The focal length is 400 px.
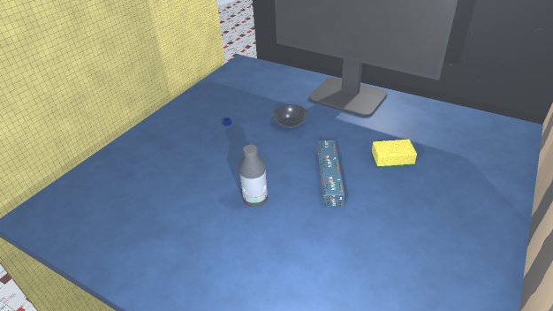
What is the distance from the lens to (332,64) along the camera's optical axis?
1573 mm

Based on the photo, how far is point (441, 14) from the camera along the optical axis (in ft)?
3.319

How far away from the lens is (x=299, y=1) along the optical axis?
1212 mm

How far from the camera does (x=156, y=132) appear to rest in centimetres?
120.5

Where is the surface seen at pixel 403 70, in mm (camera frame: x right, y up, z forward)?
(365, 246, 1152)

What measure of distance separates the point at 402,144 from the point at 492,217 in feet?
0.903

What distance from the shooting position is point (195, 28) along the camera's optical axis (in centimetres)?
146.5

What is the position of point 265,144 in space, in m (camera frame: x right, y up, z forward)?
(-0.031, 0.031, 1.136)

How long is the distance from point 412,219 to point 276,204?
12.18 inches

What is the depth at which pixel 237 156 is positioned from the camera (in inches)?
43.23

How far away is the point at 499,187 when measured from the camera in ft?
3.157

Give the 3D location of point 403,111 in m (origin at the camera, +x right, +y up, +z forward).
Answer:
(0.391, 0.135, 1.235)

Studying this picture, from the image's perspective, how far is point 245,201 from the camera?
951 mm

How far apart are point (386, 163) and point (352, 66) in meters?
0.374

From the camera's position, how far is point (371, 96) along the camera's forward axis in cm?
129.2
